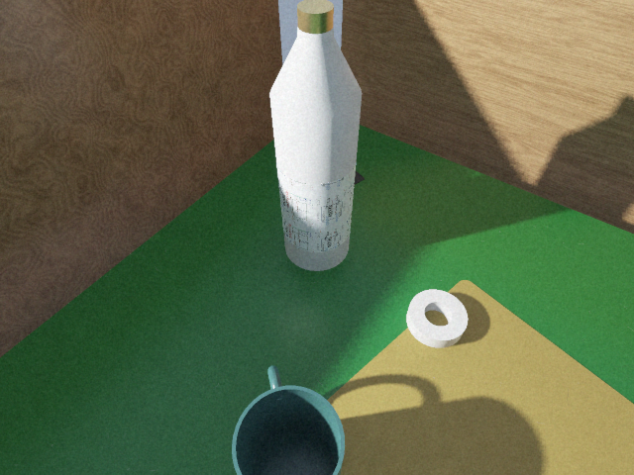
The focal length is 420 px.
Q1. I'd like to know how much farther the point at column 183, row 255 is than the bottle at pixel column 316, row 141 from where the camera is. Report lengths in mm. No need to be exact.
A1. About 178 mm.

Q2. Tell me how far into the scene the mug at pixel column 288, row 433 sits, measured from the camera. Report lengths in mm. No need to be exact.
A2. About 420 mm.

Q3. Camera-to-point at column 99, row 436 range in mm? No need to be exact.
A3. About 423 mm.

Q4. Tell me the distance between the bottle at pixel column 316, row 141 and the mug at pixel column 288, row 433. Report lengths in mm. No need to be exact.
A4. About 289 mm.

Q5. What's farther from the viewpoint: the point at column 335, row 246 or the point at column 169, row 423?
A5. The point at column 335, row 246.

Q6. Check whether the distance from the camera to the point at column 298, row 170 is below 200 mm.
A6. Nope.

